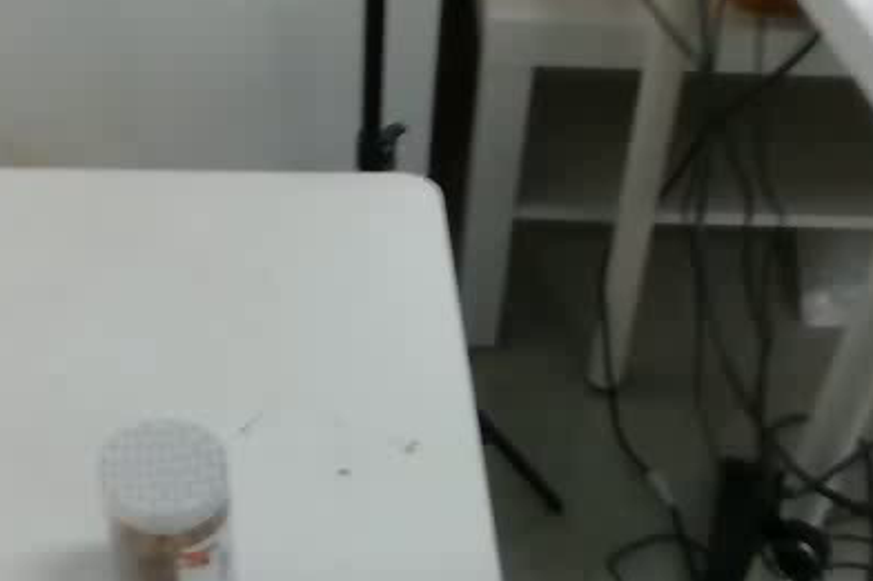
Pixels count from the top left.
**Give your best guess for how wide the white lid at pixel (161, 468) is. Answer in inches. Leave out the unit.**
2.4

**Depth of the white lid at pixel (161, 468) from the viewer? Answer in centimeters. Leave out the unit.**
66.0

